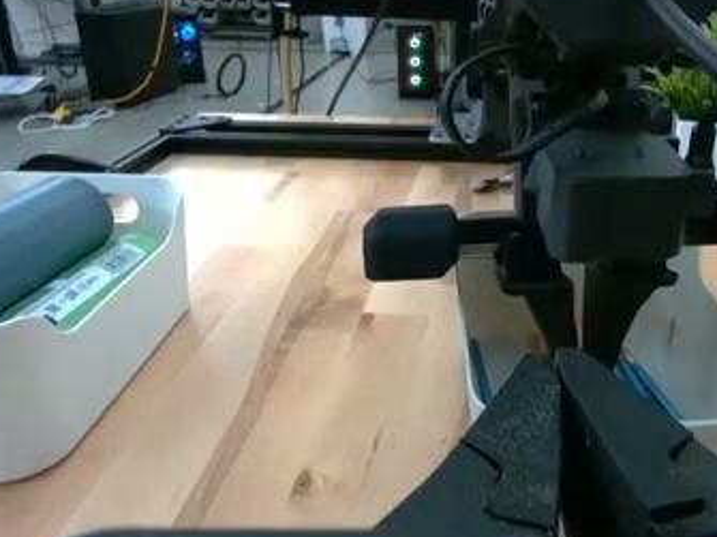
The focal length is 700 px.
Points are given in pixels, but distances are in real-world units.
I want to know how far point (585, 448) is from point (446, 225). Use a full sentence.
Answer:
Point (446, 225) lies at a distance from point (585, 448) of about 20.5 cm.
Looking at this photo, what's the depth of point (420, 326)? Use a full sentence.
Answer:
The camera is separated from point (420, 326) by 43.5 cm.
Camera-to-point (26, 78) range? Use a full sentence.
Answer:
From where the picture was taken, point (26, 78) is about 366.0 cm away.
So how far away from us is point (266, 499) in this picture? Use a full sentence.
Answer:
The camera sees point (266, 499) at a depth of 31.3 cm.
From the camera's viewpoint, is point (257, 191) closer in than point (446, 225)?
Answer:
No.
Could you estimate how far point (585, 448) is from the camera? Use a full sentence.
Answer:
The range from the camera to point (585, 448) is 7.6 cm.
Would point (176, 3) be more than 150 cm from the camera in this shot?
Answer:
Yes.
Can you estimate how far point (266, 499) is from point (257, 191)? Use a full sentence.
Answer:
Measured point to point, point (257, 191) and point (266, 499) are 40.6 cm apart.
